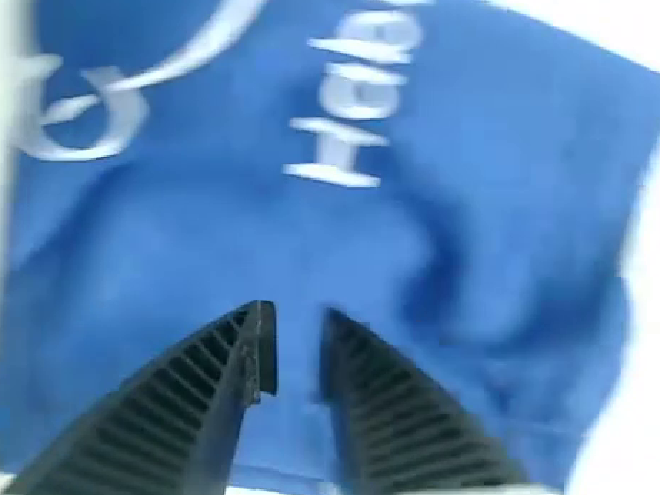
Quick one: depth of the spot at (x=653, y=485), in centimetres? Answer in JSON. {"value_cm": 21.9}
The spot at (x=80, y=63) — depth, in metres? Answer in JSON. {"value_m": 0.164}
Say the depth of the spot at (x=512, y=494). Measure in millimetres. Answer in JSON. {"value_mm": 81}
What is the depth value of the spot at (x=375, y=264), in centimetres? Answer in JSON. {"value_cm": 18.2}
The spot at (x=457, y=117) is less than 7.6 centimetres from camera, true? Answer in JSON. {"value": false}
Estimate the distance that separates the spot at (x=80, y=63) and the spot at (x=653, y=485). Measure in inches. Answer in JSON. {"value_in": 8.7}
